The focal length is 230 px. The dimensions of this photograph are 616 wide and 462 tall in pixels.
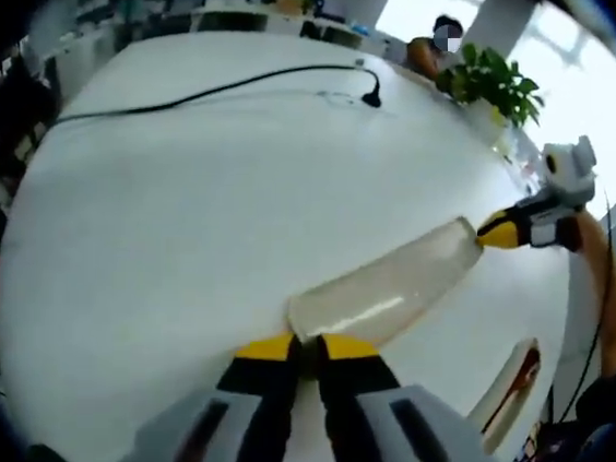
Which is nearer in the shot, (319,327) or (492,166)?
(319,327)

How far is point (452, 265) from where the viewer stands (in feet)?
0.631

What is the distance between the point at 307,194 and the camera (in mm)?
186

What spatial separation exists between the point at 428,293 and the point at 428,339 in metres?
0.040

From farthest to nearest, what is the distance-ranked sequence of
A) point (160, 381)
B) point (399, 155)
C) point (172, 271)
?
point (399, 155) > point (172, 271) > point (160, 381)

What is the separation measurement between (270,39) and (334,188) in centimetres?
66.3

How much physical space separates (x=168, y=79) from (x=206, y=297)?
349 millimetres

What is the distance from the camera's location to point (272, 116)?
0.790 ft

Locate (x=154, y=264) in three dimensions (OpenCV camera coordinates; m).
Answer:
(-0.098, 0.021, 0.120)

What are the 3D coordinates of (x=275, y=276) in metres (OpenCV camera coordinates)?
(-0.020, 0.029, 0.141)

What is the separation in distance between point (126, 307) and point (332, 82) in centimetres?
45.3

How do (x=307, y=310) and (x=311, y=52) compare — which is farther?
(x=311, y=52)

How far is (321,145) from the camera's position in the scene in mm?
231

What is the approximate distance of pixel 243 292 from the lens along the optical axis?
0.425 ft

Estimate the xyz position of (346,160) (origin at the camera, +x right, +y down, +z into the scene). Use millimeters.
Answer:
(41, -75, 229)

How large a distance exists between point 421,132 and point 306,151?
26.9cm

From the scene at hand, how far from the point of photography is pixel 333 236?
17.1 centimetres

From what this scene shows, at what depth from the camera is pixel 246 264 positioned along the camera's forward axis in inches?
5.49

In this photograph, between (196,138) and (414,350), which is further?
(196,138)

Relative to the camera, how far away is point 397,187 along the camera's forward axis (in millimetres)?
230

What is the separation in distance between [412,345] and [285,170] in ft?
0.574

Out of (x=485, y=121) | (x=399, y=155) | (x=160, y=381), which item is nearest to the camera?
(x=160, y=381)

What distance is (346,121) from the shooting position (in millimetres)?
281
